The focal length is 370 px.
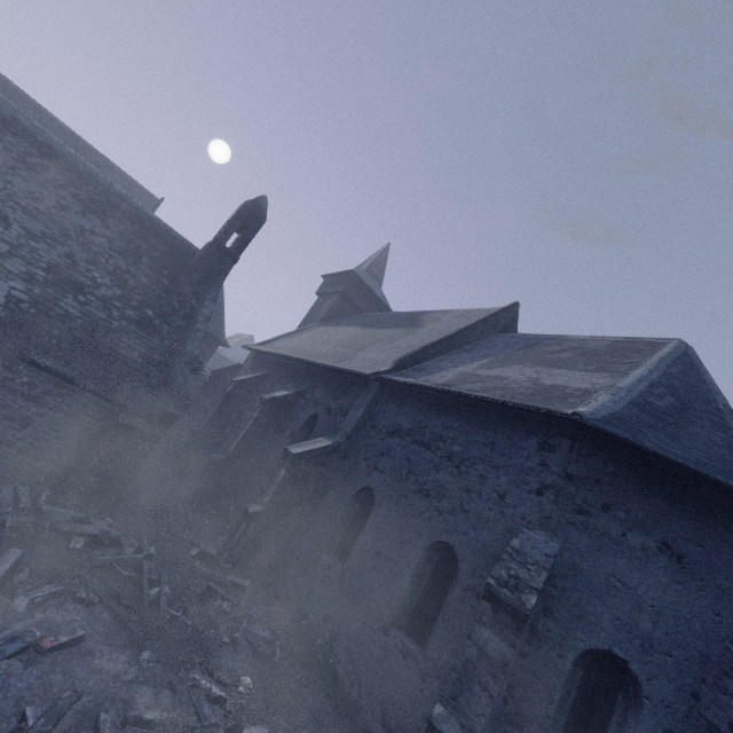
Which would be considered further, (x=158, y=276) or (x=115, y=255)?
(x=158, y=276)

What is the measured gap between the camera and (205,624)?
7.61 m

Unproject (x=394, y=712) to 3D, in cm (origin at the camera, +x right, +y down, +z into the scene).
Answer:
(50, 615, 650)

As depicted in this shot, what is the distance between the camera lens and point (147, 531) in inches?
379

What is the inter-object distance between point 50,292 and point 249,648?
10330mm

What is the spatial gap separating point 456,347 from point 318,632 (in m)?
9.68

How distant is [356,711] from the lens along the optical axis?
22.8 ft

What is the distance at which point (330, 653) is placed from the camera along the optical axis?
8000 mm

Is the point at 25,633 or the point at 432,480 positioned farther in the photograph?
the point at 432,480

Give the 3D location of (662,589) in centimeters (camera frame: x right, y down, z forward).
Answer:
(486, 366, 602)

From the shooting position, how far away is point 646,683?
5648 millimetres

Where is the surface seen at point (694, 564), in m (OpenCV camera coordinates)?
(5.43, 3.27, 6.07)

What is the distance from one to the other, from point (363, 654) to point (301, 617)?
2.25 metres

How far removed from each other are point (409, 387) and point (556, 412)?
15.9 ft

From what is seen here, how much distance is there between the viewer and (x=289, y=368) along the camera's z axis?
56.5 feet

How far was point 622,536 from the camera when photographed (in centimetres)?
636

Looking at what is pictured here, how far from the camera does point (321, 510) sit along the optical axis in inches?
424

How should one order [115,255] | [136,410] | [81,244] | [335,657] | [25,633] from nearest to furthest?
[25,633], [335,657], [136,410], [81,244], [115,255]

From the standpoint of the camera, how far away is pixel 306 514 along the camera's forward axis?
10.7 metres

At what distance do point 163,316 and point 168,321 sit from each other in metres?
0.23

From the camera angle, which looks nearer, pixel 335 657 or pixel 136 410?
pixel 335 657

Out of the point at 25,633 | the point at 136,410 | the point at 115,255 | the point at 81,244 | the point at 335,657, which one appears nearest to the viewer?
the point at 25,633

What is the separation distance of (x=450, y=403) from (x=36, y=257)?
39.7ft
